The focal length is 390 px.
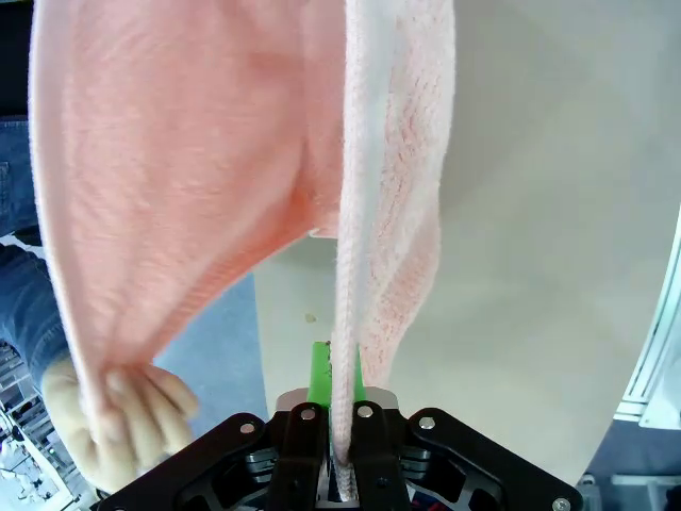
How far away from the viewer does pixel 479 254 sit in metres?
0.463

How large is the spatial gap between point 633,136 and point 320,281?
46.8 cm

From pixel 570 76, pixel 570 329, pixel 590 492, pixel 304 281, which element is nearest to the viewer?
pixel 570 76

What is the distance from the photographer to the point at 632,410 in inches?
21.83

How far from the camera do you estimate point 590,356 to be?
1.436 feet

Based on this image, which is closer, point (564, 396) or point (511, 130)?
point (511, 130)

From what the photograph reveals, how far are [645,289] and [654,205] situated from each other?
107mm

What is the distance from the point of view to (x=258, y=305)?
0.629 m

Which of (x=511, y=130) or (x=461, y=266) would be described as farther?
(x=461, y=266)

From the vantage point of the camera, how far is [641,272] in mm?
379

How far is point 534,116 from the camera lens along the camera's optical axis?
38.4 centimetres

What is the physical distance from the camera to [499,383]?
1.658ft

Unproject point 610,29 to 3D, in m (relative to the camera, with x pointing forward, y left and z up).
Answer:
(0.307, -0.313, 0.268)

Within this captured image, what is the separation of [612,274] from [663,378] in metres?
0.355

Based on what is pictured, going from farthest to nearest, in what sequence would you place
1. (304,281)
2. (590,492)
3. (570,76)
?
(590,492) → (304,281) → (570,76)

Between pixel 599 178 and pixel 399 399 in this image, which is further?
pixel 399 399

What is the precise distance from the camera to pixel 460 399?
0.539 metres

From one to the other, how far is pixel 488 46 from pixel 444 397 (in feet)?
1.600

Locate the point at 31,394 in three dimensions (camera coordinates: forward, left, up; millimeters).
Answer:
(4042, 4447, -1920)

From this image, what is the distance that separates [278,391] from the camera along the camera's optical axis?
0.682 metres

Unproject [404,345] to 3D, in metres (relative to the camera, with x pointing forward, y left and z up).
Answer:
(0.546, -0.095, -0.122)

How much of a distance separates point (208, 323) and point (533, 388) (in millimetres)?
1865

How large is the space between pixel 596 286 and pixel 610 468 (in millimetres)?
1737
